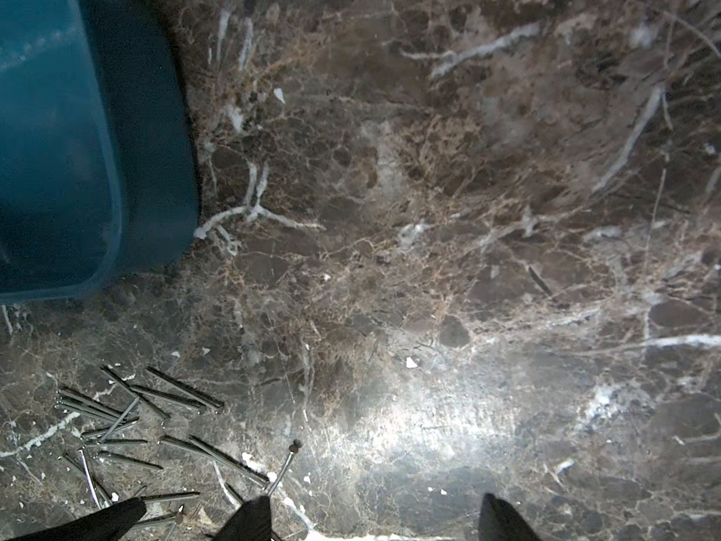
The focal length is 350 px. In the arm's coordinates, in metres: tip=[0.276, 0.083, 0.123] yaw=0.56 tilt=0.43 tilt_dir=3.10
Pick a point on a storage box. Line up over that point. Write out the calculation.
Storage box: pixel (8, 151)
Where the gripper would land: (445, 362)
Offset right in the image: about -0.329 m
Offset up in the image: about 0.120 m
Image right, in the arm's axes = (cos(yaw), sin(yaw)) = (cos(0.56), sin(0.56)) = (0.847, 0.531)
Image up, in the arm's axes = (-sin(yaw), cos(yaw)) = (-0.531, 0.847)
Move = offset right * image right + offset up * image up = -0.329 * (0.847, 0.531) + 0.120 * (-0.531, 0.847) = (-0.342, -0.073) m
Target = tip + move = (0.276, 0.083) + (-0.342, -0.073) = (-0.066, 0.010) m
Distance to move = sqrt((-0.342)^2 + (-0.073)^2) = 0.350 m
Lined up already (within 0.02 m)? 0.350 >= 0.02, so no
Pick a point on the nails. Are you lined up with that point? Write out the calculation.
Nails: pixel (122, 418)
Where the gripper would land: (445, 362)
Offset right in the image: about -0.260 m
Offset up in the image: about -0.076 m
Image right, in the arm's axes = (cos(yaw), sin(yaw)) = (cos(0.56), sin(0.56)) = (0.847, 0.531)
Image up, in the arm's axes = (-sin(yaw), cos(yaw)) = (-0.531, 0.847)
Move = offset right * image right + offset up * image up = -0.260 * (0.847, 0.531) + (-0.076) * (-0.531, 0.847) = (-0.180, -0.202) m
Target = tip + move = (0.276, 0.083) + (-0.180, -0.202) = (0.096, -0.119) m
Distance to move = sqrt((-0.180)^2 + (-0.202)^2) = 0.271 m
Lined up (within 0.02 m)? 0.271 >= 0.02, so no
